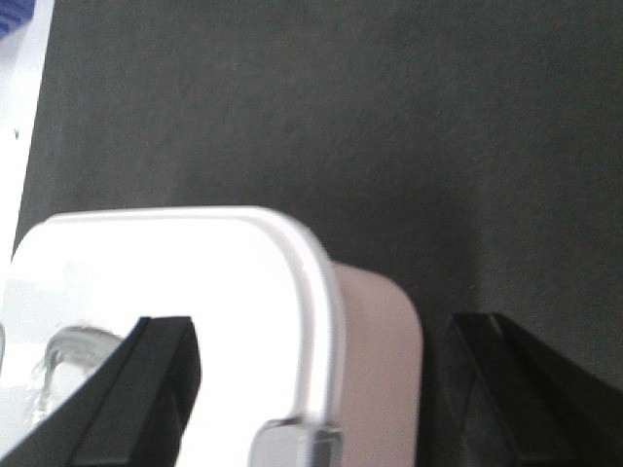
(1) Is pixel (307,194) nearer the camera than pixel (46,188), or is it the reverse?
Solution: pixel (307,194)
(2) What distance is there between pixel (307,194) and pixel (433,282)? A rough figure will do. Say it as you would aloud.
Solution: thirteen centimetres
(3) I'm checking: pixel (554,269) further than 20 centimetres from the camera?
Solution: yes
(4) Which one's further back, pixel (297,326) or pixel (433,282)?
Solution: pixel (433,282)
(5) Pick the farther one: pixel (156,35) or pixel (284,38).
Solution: pixel (156,35)
